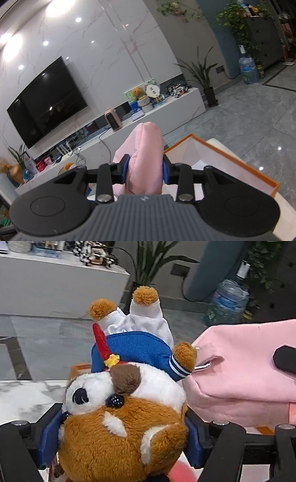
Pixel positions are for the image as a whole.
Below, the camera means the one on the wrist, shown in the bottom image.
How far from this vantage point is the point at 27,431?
0.342 feet

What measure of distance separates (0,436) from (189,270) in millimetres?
2277

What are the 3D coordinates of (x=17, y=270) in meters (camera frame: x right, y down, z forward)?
(-0.597, -0.413, 1.255)

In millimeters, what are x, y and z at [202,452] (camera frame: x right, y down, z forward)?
(20, 33, 105)

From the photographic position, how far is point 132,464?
0.362 ft

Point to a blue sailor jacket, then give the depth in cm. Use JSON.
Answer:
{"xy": [139, 349], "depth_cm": 15.0}

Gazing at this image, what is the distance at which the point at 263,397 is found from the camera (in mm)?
205

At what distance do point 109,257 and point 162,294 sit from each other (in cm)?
72.2

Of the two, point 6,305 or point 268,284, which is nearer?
point 6,305

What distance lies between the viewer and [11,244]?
127.4 cm

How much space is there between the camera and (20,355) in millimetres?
1161

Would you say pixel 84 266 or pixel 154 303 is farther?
pixel 84 266

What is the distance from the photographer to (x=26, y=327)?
1.349 meters

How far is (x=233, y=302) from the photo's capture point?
2147 millimetres

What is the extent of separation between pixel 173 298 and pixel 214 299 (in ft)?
1.052

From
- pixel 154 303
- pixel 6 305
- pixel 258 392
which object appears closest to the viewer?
pixel 154 303

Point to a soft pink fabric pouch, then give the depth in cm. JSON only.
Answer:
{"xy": [253, 367], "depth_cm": 21.9}

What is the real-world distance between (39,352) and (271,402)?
1168 mm

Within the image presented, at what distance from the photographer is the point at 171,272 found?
2150mm
